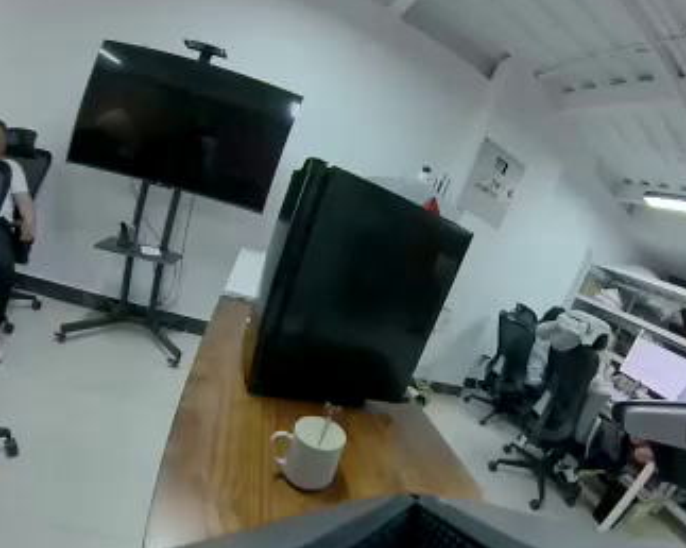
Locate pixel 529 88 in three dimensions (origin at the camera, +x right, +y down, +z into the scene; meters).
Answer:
(1.458, -1.638, 2.304)

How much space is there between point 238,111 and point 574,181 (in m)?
2.921

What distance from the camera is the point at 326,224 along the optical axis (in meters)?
0.602

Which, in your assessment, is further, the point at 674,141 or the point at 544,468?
the point at 674,141

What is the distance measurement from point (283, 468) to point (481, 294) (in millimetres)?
2484

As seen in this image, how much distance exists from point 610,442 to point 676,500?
153.5 cm

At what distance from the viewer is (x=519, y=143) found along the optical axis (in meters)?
2.376

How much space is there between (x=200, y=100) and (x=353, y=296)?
167.2 cm

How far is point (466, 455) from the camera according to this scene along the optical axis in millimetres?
1791

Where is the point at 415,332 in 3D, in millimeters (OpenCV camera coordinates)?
(161, 130, 702)

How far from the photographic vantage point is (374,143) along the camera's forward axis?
2262 mm

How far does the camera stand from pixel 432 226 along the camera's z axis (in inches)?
25.55

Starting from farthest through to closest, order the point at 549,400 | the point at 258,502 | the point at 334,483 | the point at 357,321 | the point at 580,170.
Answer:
the point at 580,170, the point at 549,400, the point at 357,321, the point at 334,483, the point at 258,502

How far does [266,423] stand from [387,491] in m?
0.257

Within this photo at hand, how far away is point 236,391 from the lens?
2.080 ft

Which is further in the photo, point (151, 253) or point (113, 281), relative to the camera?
point (113, 281)

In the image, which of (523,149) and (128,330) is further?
(523,149)

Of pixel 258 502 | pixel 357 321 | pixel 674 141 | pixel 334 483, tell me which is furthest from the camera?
pixel 674 141

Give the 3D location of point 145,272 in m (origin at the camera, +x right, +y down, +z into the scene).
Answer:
(-1.330, -0.047, 2.100)

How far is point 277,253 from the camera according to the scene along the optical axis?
655mm

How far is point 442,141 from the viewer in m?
2.358

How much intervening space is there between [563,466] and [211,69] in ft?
10.291

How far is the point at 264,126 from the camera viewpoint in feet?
5.887
